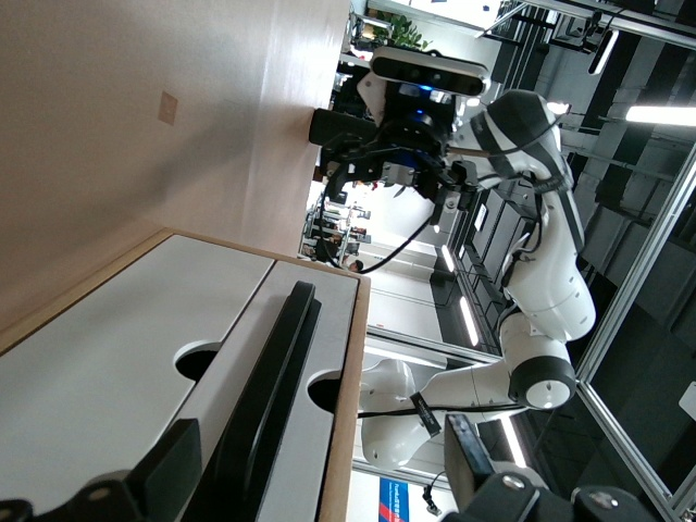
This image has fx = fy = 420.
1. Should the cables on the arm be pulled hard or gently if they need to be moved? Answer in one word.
Gently
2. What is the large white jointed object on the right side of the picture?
A robot arm
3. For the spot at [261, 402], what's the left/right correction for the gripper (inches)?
1.2 inches left, approximately.
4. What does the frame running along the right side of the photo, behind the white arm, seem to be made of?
It seems to be made of metal, probably aluminium.
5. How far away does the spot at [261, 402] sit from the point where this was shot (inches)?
7.6 inches.
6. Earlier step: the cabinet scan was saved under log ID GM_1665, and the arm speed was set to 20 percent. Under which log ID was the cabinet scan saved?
The cabinet scan was saved under log ID GM_1665.
